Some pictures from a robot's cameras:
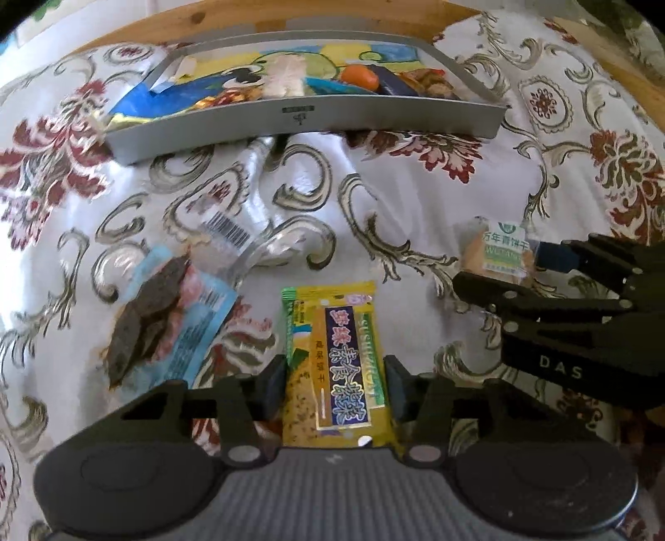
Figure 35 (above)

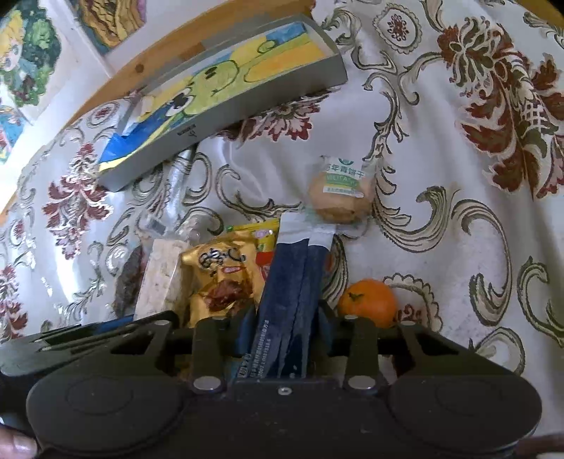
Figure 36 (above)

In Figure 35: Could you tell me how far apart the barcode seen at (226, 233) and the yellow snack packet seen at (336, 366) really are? ~9.5 centimeters.
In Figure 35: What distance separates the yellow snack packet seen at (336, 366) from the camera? ~13.9 centimeters.
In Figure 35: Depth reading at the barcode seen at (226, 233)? ~16.5 centimeters.
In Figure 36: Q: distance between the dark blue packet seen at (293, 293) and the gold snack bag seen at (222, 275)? ~7.6 centimeters.
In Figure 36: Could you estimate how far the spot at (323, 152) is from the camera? ~22.0 centimeters.
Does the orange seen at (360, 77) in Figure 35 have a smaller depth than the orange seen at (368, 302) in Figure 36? No.
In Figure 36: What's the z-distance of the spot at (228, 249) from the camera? ~21.1 centimeters.
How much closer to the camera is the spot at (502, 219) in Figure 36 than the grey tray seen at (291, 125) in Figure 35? 9.2 centimeters.
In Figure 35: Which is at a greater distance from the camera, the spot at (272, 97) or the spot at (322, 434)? The spot at (272, 97).
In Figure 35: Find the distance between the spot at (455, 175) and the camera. ~20.1 centimeters.
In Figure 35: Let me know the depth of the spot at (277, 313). ~17.9 centimeters.
